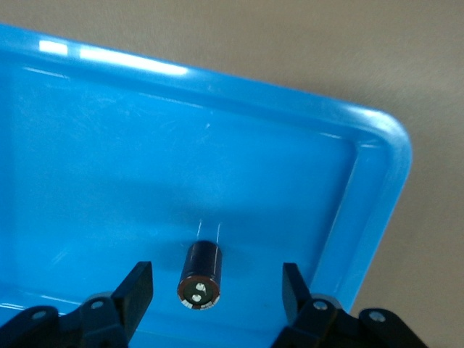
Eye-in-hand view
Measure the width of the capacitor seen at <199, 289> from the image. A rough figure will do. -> About 3 centimeters, judging by the image.
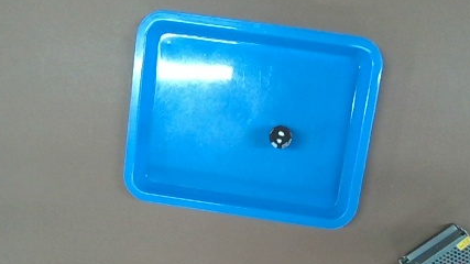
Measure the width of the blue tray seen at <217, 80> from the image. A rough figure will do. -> About 33 centimeters, judging by the image.
